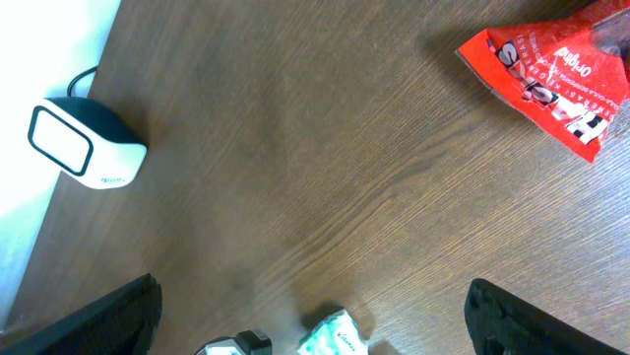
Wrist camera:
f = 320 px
(1) Should you shift left or right to be lined up with the red snack bag located at column 549, row 64? Answer in a sentence.
Solution: To grasp the red snack bag located at column 549, row 64, the jaws have to slide right.
(2) which way in the cam pic up or down so the jaws face the red snack bag located at column 549, row 64
Answer in a sentence.
Solution: In the camera picture, the vertical way to aim at the red snack bag located at column 549, row 64 is up.
(3) In gripper-forward terms, how far away is the red snack bag located at column 549, row 64 from the tips? Give it in millimetres. Answer in a sentence.
Solution: The remaining forward travel before the fingers are even with the red snack bag located at column 549, row 64 is 149 millimeters.
